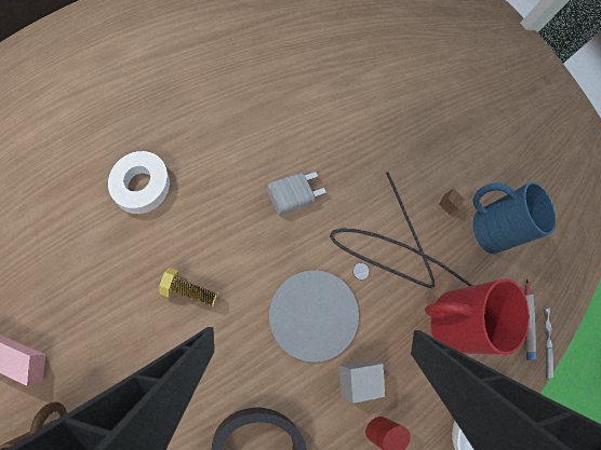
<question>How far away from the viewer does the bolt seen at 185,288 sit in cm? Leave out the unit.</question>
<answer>29.2</answer>
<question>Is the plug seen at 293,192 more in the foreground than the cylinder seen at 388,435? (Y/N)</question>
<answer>N</answer>
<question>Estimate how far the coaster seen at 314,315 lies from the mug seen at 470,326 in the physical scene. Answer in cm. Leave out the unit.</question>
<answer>16.9</answer>
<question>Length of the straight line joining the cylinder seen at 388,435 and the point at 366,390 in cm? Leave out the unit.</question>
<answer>5.6</answer>
